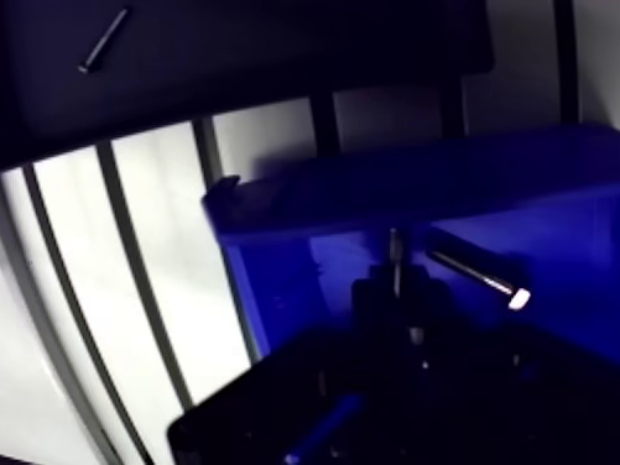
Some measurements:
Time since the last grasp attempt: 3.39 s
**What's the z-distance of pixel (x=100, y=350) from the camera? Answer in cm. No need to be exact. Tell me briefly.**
25 cm or so.

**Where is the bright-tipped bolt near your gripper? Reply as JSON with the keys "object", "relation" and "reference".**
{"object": "bright-tipped bolt", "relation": "in", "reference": "blue bin"}

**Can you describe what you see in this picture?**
A dark gripper reaches over a blue bin with a shiny bolt in it, while another bolt lies on a dark surface at the upper left, and a pale surface with dark stripes shows behind.

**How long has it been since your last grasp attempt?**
3.39 s

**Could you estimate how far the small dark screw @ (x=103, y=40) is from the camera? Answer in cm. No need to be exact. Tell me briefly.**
I'd say 17 cm.

